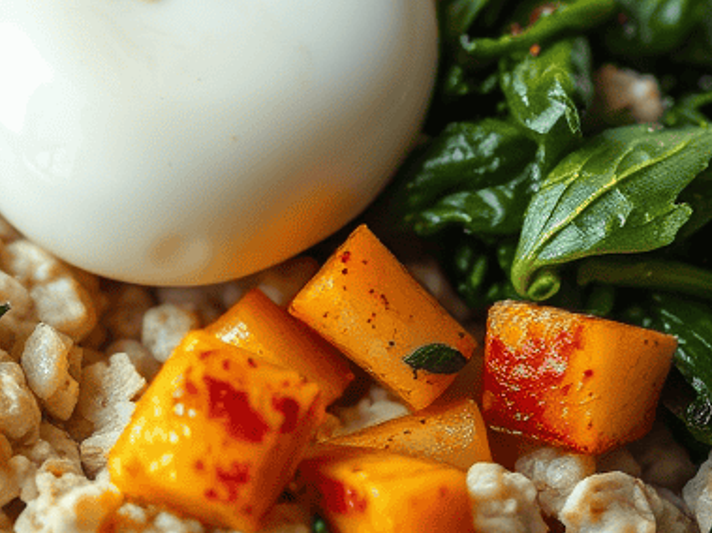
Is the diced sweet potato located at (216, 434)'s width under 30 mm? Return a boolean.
true
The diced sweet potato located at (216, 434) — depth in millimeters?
199 mm
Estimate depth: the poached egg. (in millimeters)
215 mm
